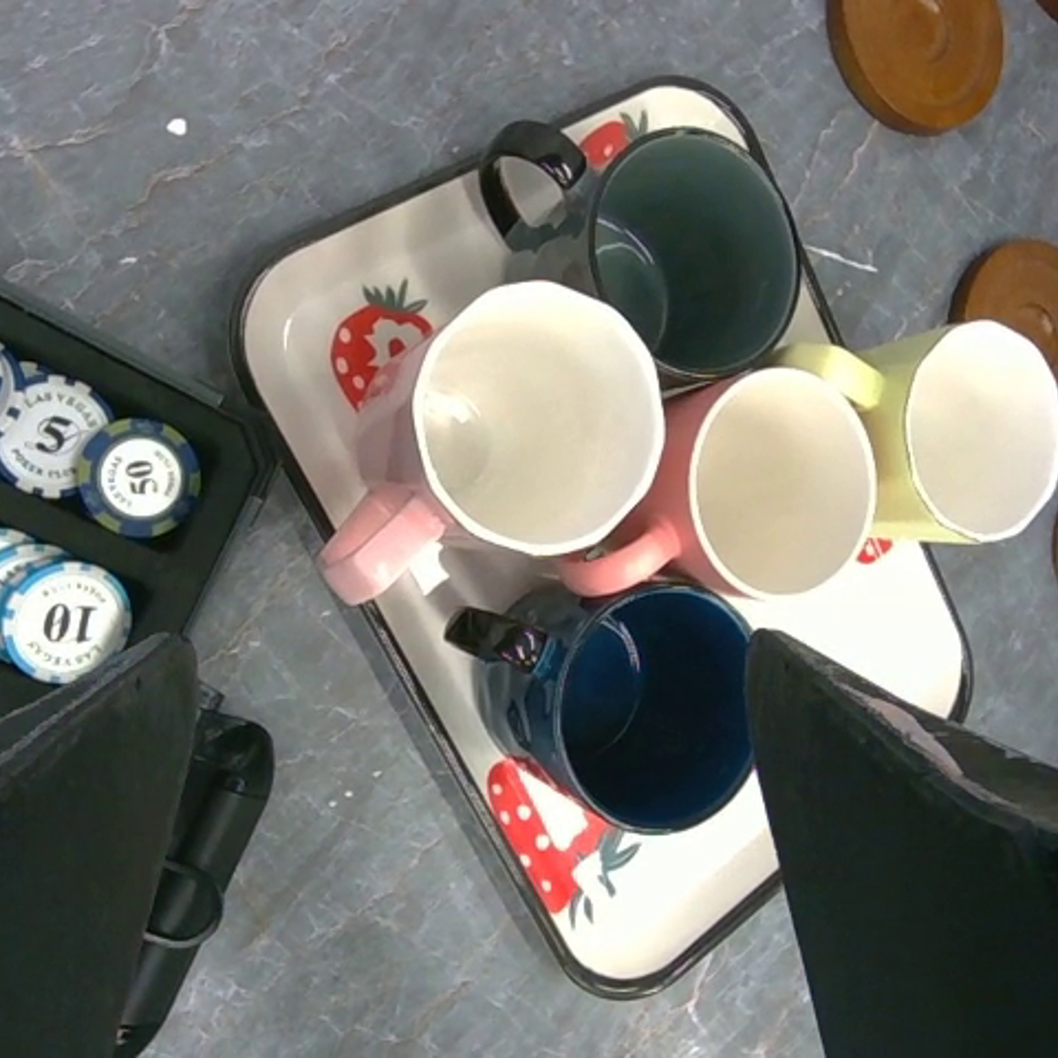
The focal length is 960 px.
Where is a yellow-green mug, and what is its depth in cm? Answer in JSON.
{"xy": [953, 391], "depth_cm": 38.1}
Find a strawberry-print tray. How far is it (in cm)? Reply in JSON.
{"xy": [635, 898], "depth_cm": 43.0}
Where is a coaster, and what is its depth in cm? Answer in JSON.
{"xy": [920, 49], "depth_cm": 48.8}
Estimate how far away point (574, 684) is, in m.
0.414
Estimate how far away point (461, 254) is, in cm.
39.8
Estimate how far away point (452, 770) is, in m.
0.387
